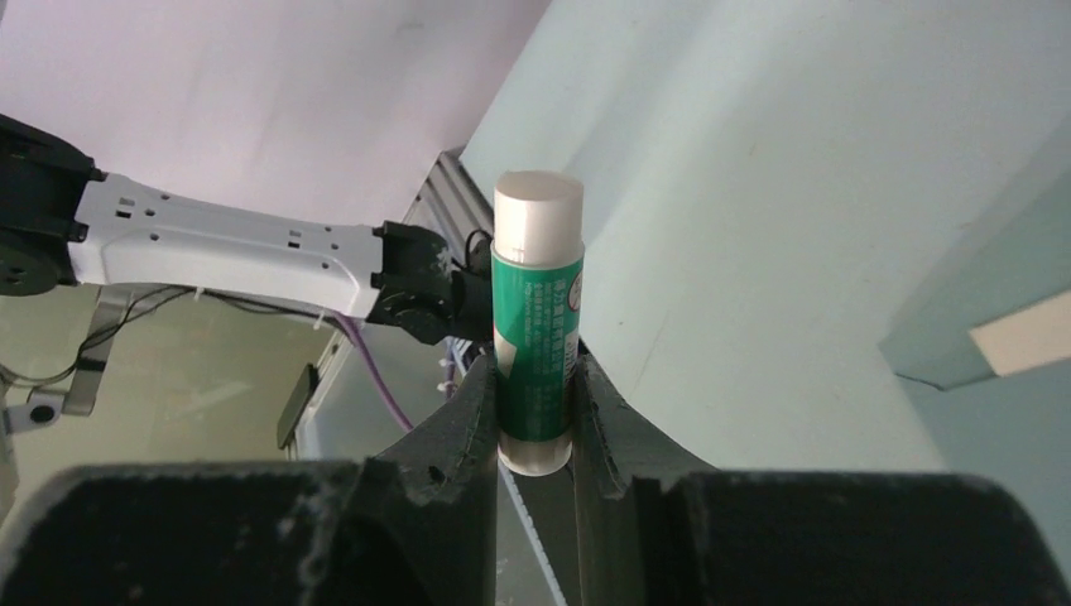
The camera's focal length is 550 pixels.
gripper opening for the glue stick near [537, 251] (inches) ... 0.7
